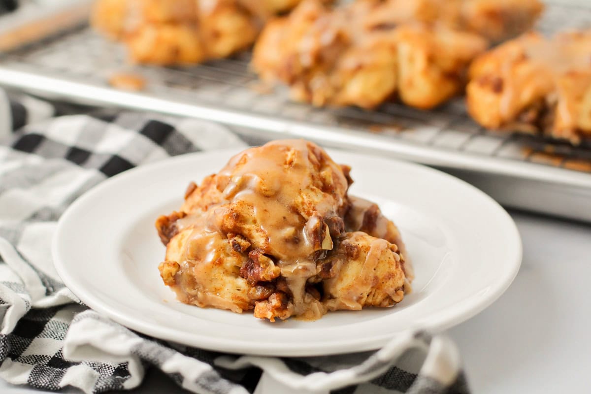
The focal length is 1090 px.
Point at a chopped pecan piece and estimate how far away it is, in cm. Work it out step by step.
Location: (259, 268)
Endpoints: (240, 267), (280, 271)
Size in the image = √((280 - 240)² + (271 - 267)²) = 40 px
True size ≈ 1.5 cm
Distance = focal length × true size / size in the image = 1090 × 1.5 / 40 = 40.9 cm
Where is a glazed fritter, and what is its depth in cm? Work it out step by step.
Location: (281, 239)
Endpoints: (156, 227), (404, 251)
Size in the image = √((404 - 156)² + (251 - 227)²) = 249 px
True size ≈ 9.7 cm
Distance = focal length × true size / size in the image = 1090 × 9.7 / 249 = 42.5 cm
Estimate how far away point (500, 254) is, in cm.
44.1
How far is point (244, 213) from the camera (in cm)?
41.8
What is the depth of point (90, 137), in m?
0.600
